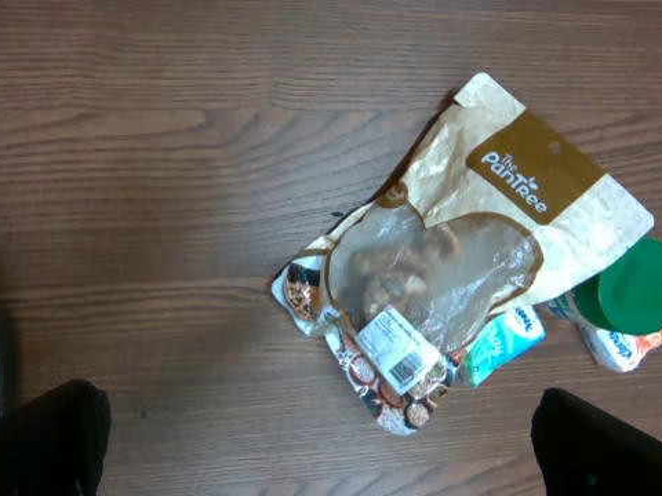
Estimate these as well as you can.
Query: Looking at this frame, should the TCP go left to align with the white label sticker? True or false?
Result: false
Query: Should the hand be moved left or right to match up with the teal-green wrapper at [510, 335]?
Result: right
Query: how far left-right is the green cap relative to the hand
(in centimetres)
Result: 20.2 cm to the right
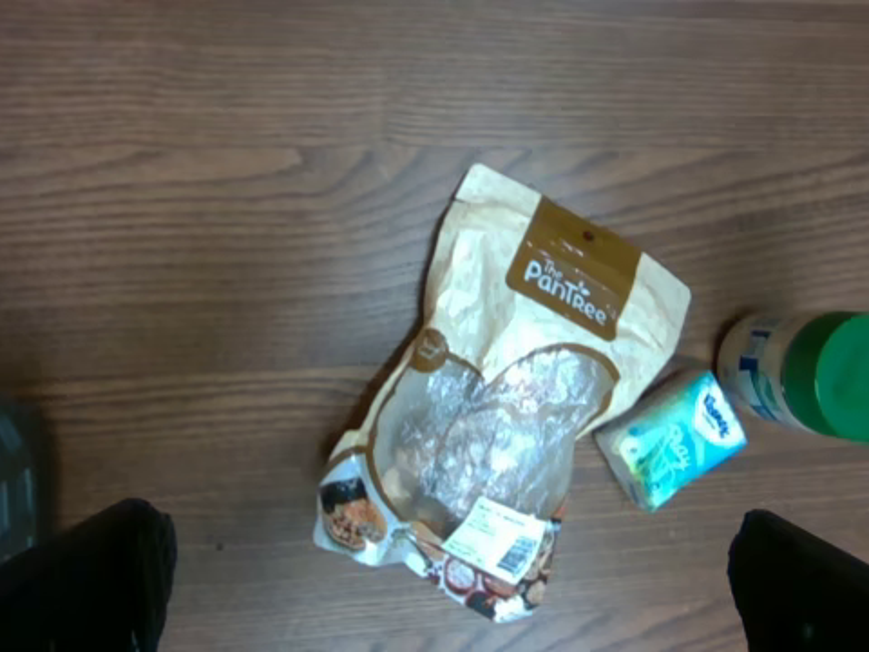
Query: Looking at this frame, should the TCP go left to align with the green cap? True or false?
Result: false
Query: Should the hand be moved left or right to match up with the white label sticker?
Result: right
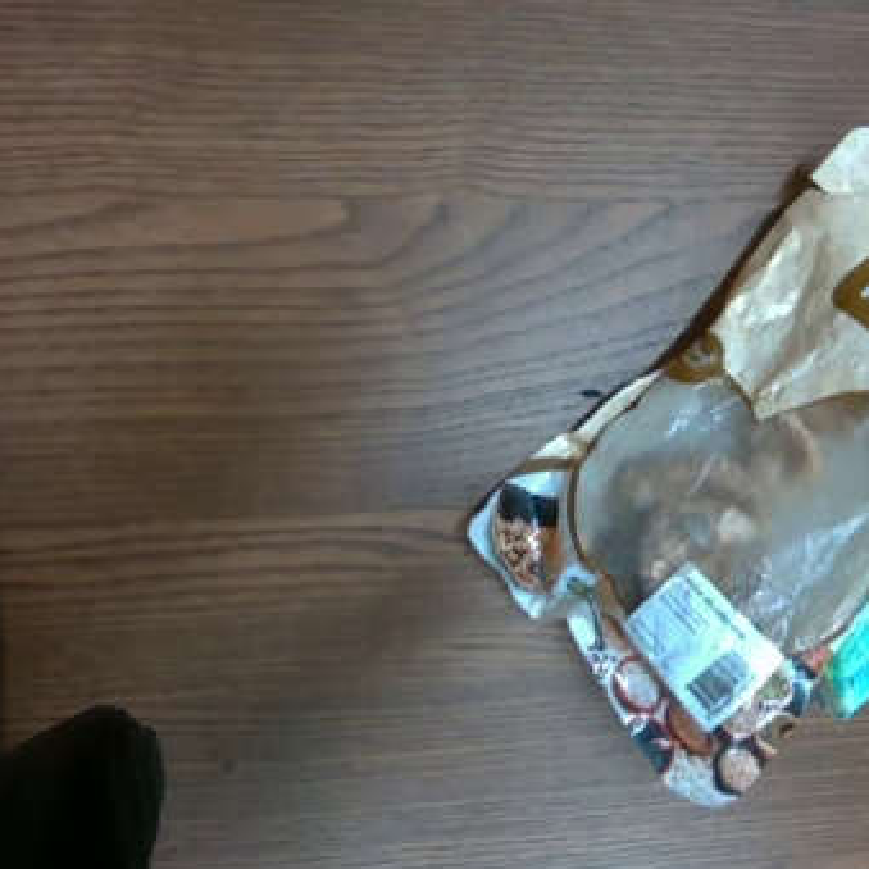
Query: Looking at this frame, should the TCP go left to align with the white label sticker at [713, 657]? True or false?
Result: false
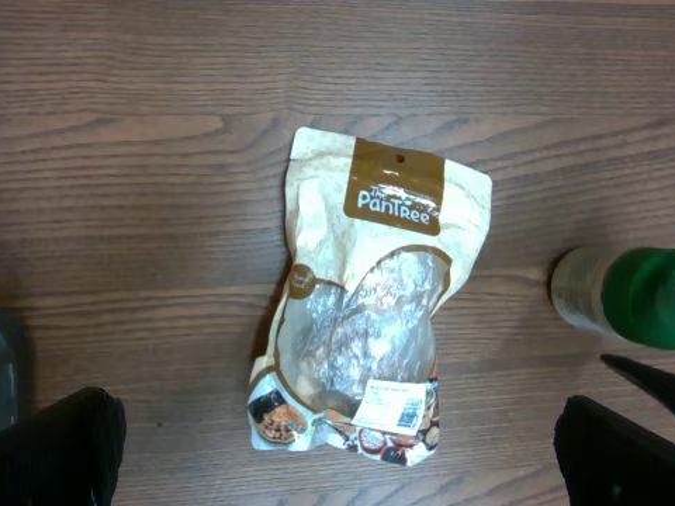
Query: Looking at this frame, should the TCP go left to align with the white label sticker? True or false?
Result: false
